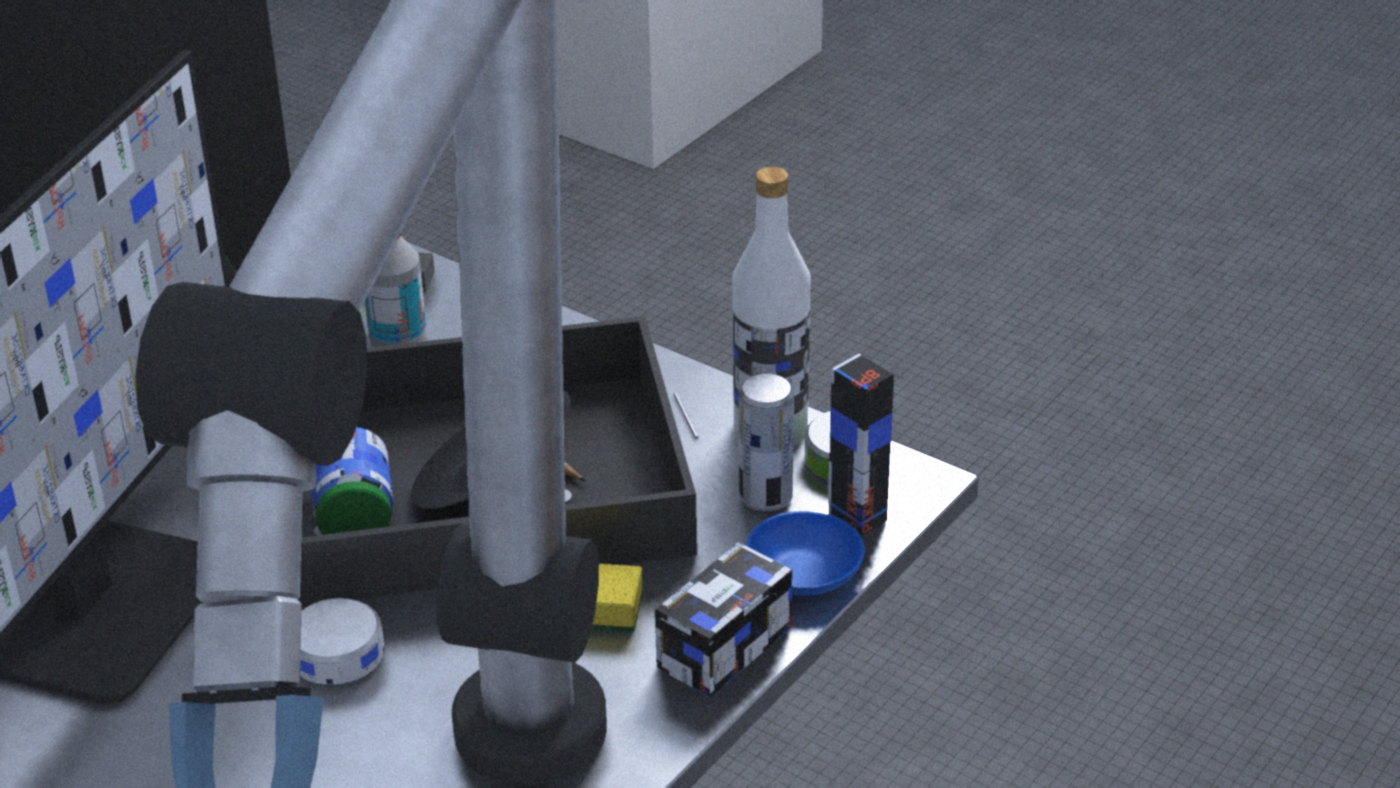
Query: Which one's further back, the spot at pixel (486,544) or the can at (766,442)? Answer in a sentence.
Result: As for the spot at pixel (486,544) and the can at (766,442), the farther away is the can at (766,442).
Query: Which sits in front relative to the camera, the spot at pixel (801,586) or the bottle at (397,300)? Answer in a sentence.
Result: For the spot at pixel (801,586) versus the bottle at (397,300), closer to the camera is the spot at pixel (801,586).
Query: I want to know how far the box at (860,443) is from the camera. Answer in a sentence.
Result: The box at (860,443) lies at roughly 2.14 m from the camera.
